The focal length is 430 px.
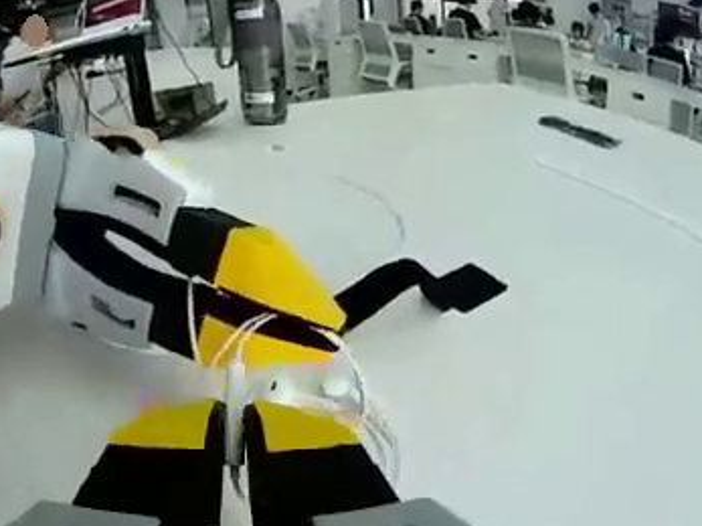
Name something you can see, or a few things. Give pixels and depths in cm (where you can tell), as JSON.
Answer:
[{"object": "white tabletop", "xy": [642, 344]}, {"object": "black Velcro strap", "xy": [423, 288]}, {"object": "white earphones", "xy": [235, 387]}, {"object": "dark bottle", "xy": [259, 45], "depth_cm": 54.6}]

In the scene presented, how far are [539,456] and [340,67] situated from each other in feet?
12.856

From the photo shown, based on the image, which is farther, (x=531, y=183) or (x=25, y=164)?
(x=531, y=183)

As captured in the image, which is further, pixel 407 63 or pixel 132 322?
pixel 407 63

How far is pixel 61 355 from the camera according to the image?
18.7 centimetres

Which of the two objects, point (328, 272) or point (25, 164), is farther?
point (328, 272)

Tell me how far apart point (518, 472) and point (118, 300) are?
17.8 cm

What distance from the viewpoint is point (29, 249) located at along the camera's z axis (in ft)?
0.417

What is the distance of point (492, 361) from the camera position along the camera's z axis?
212mm

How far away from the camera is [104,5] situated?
747 millimetres

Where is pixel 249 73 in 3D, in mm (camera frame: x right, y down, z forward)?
(-138, -275, 566)

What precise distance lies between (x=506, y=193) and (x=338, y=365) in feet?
0.929

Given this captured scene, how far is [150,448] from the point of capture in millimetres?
78

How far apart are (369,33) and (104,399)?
3698 mm

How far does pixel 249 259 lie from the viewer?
0.140 meters

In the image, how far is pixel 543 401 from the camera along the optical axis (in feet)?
0.615

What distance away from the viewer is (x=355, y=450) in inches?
3.54

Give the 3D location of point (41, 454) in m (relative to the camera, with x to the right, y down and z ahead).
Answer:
(-0.123, 0.088, 0.134)
